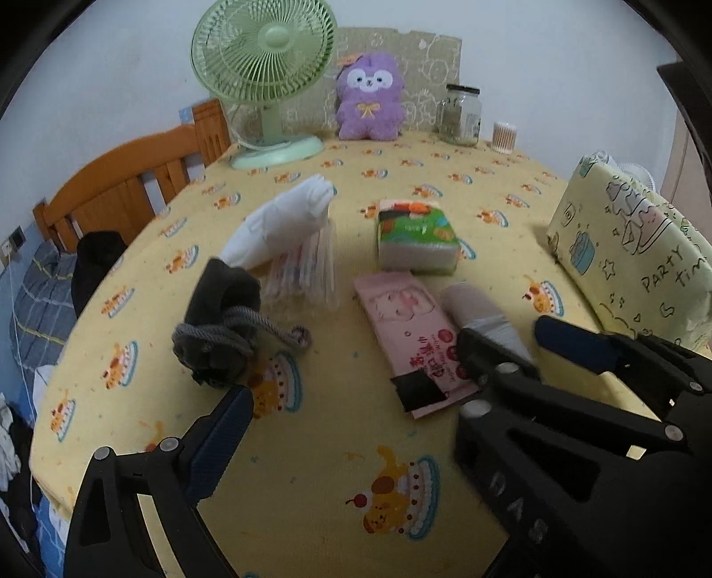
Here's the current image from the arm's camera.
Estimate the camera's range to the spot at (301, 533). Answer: It's roughly 0.079 m from the lens.
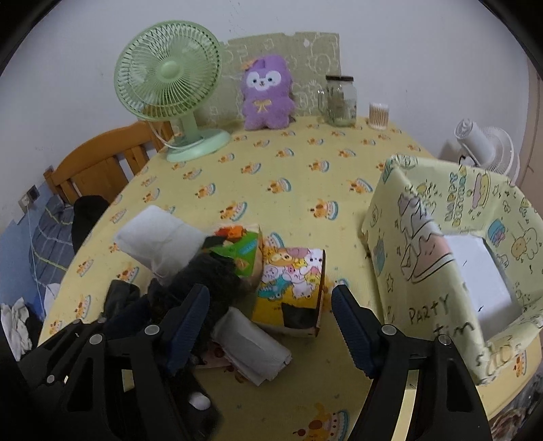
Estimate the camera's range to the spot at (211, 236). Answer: It's roughly 0.198 m from the lens.
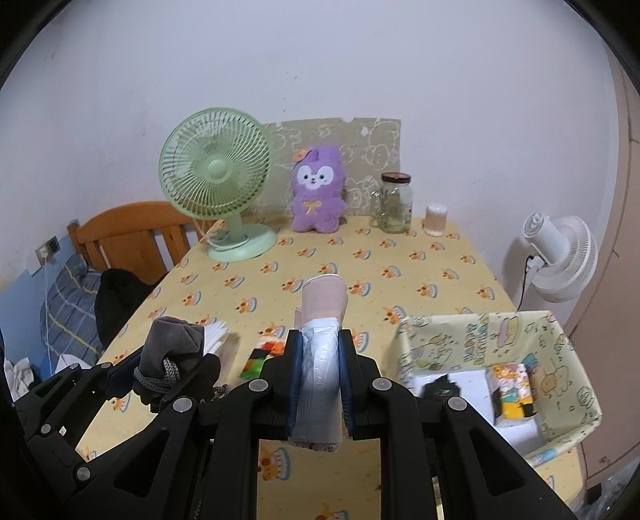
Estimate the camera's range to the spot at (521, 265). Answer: It's roughly 0.687 m from the lens.
